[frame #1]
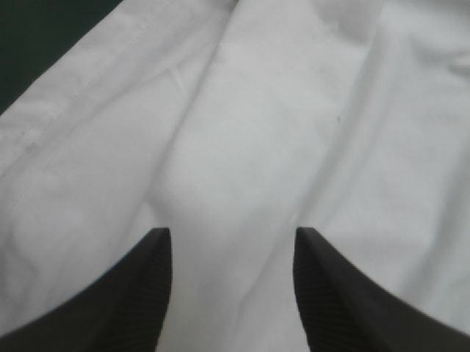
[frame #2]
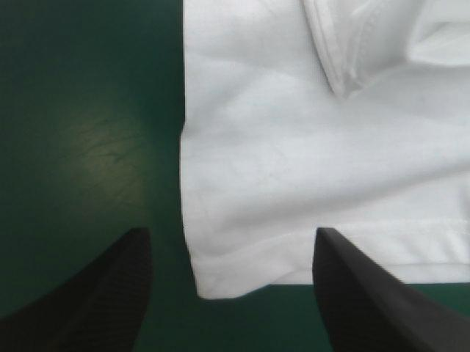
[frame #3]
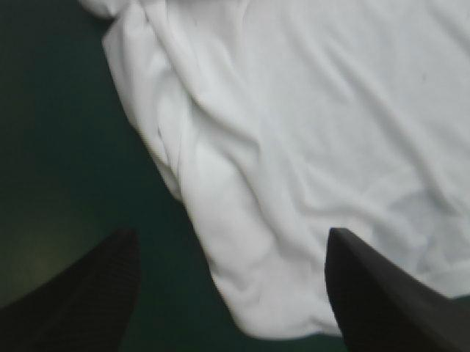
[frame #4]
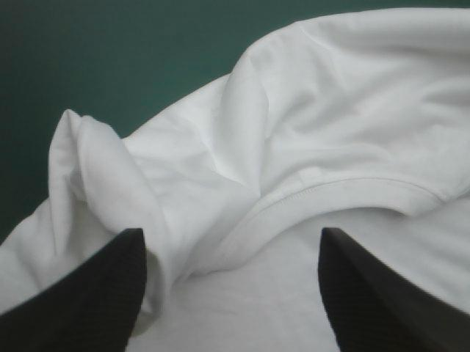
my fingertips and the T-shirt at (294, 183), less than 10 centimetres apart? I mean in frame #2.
Yes.
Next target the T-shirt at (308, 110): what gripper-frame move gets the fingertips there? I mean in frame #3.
6.3 centimetres right, 0.3 centimetres up and 19.2 centimetres forward to reach the T-shirt at (308, 110).
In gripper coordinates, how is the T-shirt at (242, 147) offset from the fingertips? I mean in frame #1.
Should be 0.4 centimetres right, 1.7 centimetres up and 5.9 centimetres forward.
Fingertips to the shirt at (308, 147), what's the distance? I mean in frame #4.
Looks like 16.0 centimetres.
